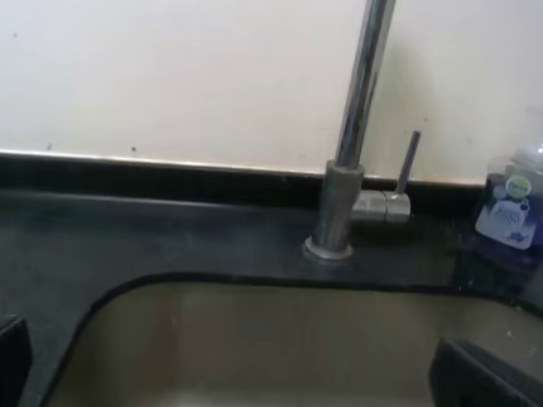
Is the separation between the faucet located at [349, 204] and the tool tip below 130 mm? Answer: No.
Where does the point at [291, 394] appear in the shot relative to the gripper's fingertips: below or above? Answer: Below.
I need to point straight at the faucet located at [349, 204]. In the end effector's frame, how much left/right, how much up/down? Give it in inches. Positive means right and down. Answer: (4.3, 4.5)
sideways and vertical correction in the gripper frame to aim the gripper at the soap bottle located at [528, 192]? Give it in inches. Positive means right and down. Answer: (11.8, 4.5)
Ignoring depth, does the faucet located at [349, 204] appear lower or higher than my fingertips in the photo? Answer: Higher.
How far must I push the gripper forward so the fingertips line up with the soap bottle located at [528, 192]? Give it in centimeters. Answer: 31.4
